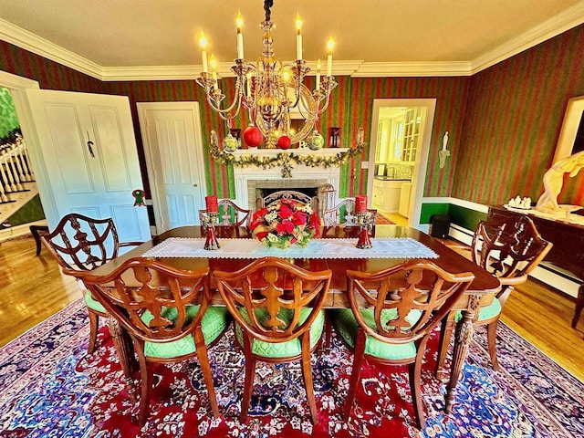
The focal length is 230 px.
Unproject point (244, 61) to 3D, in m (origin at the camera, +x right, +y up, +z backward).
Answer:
(-0.28, 0.91, -1.36)

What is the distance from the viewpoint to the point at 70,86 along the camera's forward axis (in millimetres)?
3055

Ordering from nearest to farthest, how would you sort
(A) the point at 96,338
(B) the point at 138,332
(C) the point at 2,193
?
(B) the point at 138,332, (A) the point at 96,338, (C) the point at 2,193

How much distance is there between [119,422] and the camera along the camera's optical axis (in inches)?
47.9

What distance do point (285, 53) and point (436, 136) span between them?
262cm

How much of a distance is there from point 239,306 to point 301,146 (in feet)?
9.32

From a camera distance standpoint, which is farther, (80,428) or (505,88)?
(505,88)

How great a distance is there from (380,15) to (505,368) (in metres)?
2.98

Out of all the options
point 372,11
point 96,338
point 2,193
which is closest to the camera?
point 96,338

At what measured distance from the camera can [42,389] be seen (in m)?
1.39

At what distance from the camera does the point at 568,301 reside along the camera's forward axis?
215cm

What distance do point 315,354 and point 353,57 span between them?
356 centimetres

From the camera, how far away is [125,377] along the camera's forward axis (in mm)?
1242

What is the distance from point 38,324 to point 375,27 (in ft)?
13.5

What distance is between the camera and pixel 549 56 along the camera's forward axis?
241 centimetres

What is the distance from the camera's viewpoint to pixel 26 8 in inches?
79.4

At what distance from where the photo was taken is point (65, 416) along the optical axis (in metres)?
1.24

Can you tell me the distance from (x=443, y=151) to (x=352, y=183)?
1.50m

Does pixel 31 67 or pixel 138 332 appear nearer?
pixel 138 332

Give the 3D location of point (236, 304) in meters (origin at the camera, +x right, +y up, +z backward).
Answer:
(-0.28, -0.44, -1.20)

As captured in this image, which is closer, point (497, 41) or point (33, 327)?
point (33, 327)

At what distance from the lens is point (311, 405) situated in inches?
46.3

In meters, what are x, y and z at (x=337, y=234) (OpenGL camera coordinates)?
(0.36, -0.12, -1.86)
